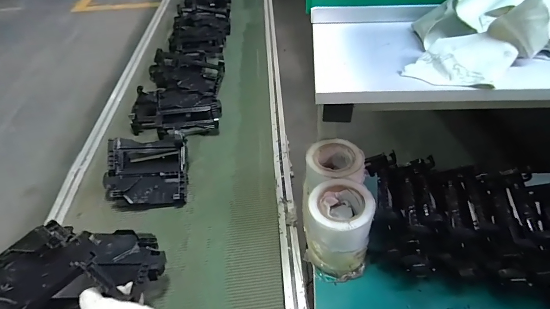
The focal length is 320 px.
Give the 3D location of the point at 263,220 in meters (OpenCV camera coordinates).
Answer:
(-0.024, 0.154, 0.739)

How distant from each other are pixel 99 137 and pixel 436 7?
94.1 centimetres

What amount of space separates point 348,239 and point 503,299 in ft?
1.010

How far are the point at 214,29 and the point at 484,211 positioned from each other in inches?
45.91

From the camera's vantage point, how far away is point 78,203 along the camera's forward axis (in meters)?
0.829

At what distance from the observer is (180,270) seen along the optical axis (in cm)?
66.8

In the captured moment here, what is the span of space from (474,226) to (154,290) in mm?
611

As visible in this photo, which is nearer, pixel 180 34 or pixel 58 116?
pixel 180 34

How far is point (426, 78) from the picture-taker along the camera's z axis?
14.89 inches

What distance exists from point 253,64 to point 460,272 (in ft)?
3.257

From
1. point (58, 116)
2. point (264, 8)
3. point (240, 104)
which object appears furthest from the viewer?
point (58, 116)

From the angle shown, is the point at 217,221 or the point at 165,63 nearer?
the point at 217,221

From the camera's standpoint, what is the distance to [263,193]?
0.797m

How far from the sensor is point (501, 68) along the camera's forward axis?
0.368m

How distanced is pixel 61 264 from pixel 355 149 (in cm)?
51.6

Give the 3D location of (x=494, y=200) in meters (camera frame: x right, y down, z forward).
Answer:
(0.426, 0.089, 0.577)

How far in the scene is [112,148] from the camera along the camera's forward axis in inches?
30.92

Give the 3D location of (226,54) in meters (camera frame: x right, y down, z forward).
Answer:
(-0.186, -0.391, 1.309)

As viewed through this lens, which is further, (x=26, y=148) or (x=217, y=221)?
(x=26, y=148)

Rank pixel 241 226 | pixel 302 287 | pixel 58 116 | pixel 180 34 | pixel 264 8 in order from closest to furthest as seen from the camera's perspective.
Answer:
pixel 302 287
pixel 241 226
pixel 180 34
pixel 264 8
pixel 58 116

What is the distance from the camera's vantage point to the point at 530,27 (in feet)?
1.089

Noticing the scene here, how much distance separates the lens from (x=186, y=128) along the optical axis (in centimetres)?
93.4

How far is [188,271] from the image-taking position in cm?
66.8
